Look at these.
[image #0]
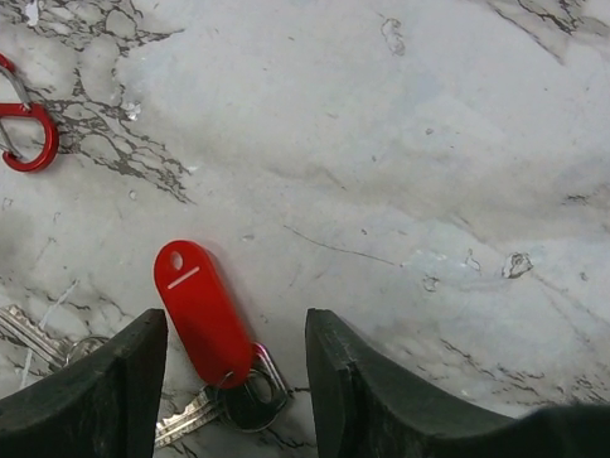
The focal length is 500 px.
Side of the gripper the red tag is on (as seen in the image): left
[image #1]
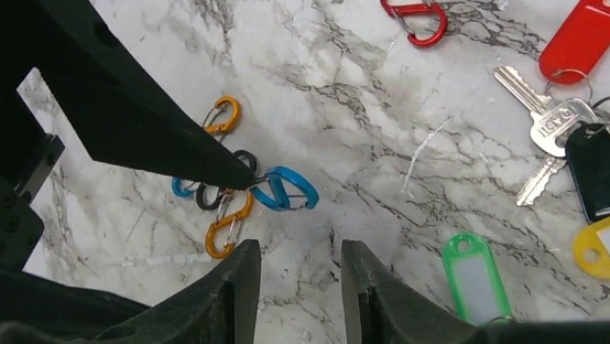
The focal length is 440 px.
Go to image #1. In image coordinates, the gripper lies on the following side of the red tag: left.
